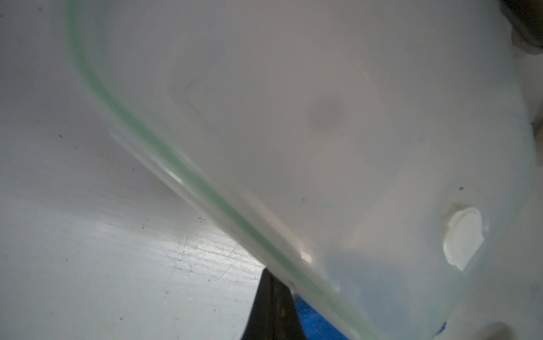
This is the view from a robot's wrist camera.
Operator: How far does the camera sit from pixel <184, 76> (m)?
Robot: 0.111 meters.
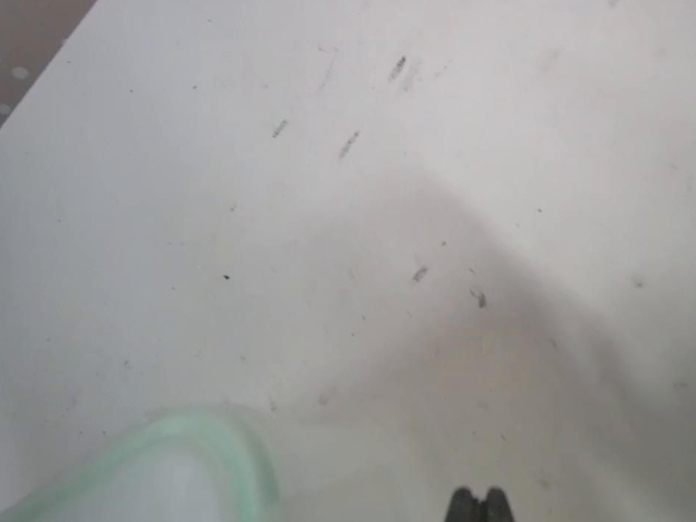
Operator: How far does the camera sit from pixel <465, 165> (m)?
Robot: 0.167 meters.
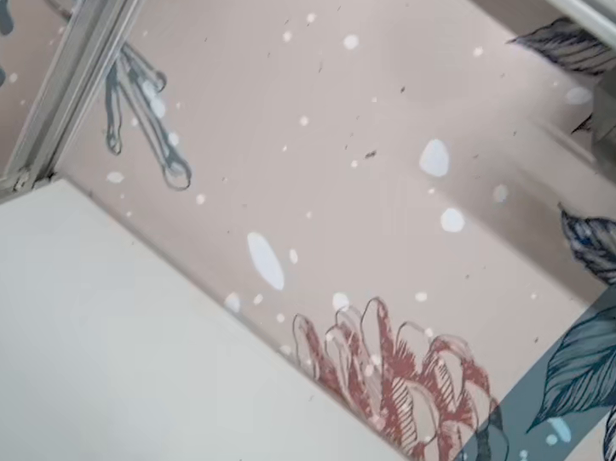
Operator: How far does the camera sit from pixel <232, 145> (m)?
Robot: 0.606 meters.
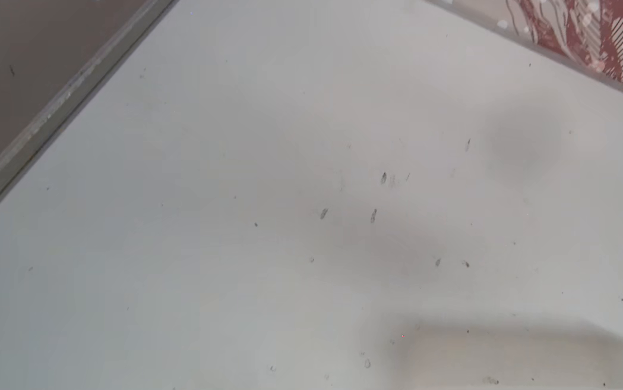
Operator: How far does the camera sit from pixel <432, 54> (m)?
Robot: 0.413 meters.
